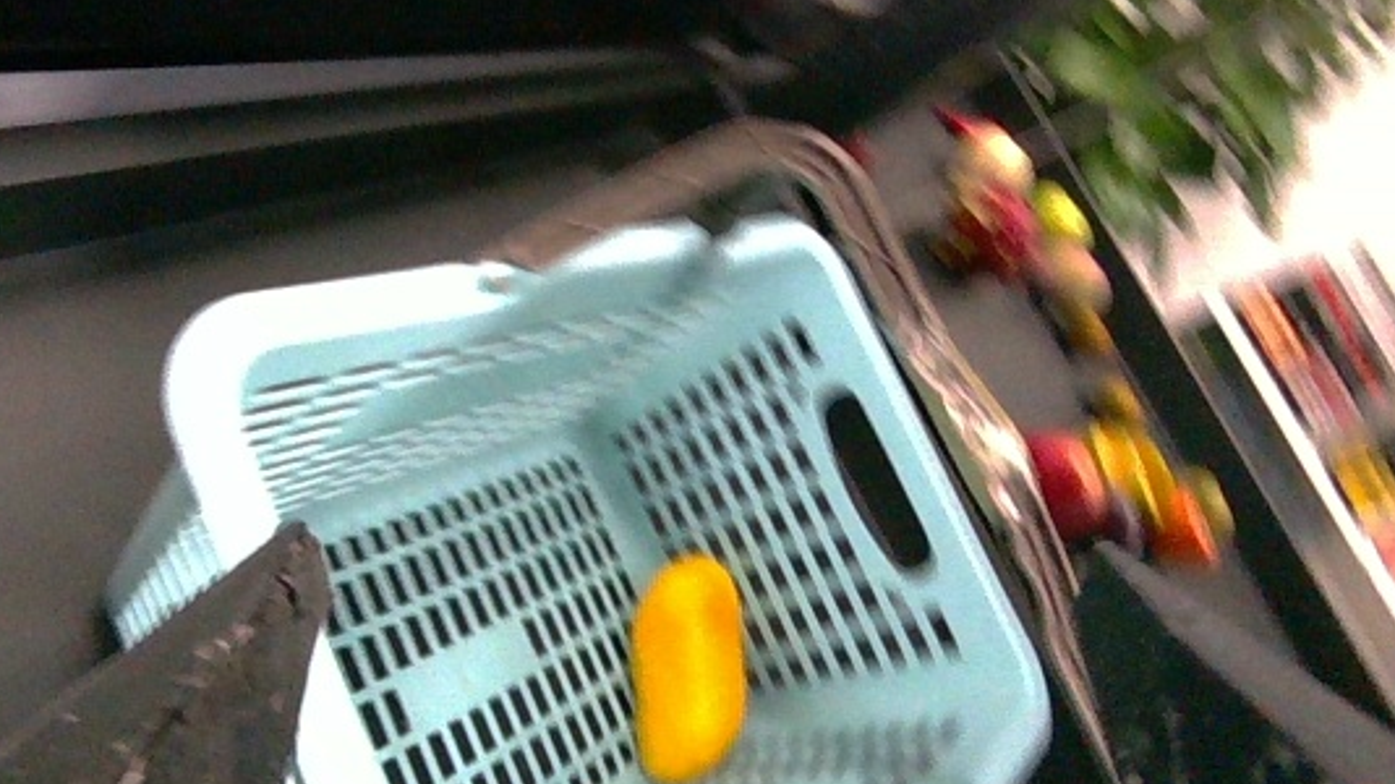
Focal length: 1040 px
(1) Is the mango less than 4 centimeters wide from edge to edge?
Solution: no
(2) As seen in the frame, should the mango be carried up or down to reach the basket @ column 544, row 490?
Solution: up
